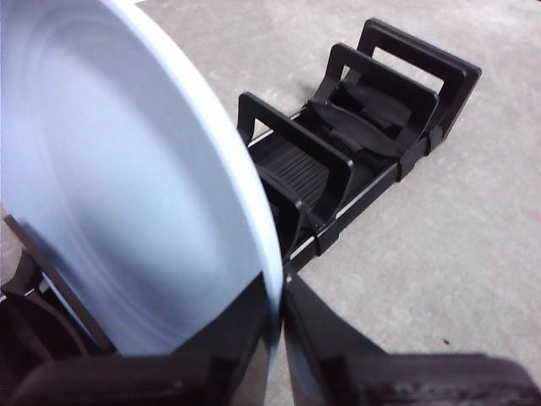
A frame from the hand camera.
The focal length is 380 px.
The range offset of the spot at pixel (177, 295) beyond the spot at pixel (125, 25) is 64 mm.
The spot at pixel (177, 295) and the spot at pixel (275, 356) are 61 mm apart.
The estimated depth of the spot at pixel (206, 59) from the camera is 447 mm.
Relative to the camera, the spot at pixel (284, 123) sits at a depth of 274 mm.
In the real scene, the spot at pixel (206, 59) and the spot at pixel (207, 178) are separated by 361 mm, point to point.
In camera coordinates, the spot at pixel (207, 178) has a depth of 127 mm.
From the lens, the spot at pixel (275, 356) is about 118 mm away.
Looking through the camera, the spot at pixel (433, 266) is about 292 mm away.
